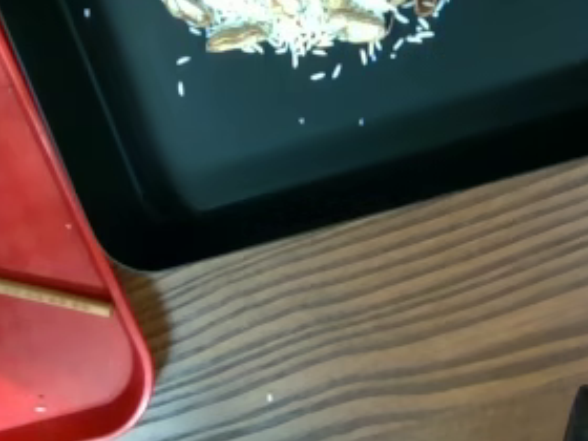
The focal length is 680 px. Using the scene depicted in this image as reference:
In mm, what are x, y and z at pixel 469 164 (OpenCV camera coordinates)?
(73, -24, 292)

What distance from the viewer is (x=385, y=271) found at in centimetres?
32.8

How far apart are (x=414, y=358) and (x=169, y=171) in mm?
149

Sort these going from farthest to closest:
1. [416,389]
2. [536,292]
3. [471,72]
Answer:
[416,389]
[536,292]
[471,72]

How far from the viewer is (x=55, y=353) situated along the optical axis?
1.193ft

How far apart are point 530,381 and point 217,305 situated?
0.505ft

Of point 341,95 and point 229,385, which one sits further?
point 229,385

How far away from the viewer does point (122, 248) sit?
306mm

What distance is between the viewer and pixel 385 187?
0.30m

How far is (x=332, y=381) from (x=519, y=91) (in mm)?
166

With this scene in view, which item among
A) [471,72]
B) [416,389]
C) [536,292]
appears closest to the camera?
[471,72]

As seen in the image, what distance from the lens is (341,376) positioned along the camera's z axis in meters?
0.35

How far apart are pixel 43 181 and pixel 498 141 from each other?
8.39 inches

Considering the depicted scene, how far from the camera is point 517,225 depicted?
1.027ft

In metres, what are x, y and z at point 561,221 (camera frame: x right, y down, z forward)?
(0.117, 0.000, 0.310)

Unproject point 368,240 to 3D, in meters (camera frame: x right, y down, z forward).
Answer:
(0.034, 0.009, 0.323)

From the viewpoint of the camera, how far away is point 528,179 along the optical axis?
0.30 metres

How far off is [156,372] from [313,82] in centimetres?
17.5

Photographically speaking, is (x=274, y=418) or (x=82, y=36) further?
(x=274, y=418)

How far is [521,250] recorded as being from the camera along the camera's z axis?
12.47 inches

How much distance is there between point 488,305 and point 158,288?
6.26 inches

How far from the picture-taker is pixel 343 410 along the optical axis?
0.36 metres

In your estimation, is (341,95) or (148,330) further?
(148,330)
